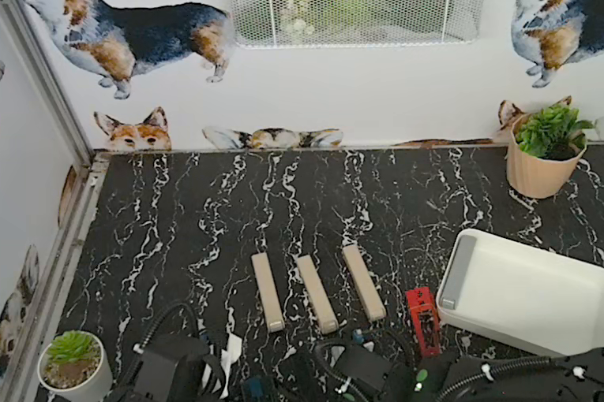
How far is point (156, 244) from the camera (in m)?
1.092
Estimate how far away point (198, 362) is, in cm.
61.0
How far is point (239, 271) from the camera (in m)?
1.054
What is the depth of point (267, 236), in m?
1.100
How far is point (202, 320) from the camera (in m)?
0.990
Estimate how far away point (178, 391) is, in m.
0.601
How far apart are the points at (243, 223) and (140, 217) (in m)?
0.203
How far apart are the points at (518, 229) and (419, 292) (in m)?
0.251
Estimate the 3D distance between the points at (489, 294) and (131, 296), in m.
0.624
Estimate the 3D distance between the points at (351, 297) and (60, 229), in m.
0.610
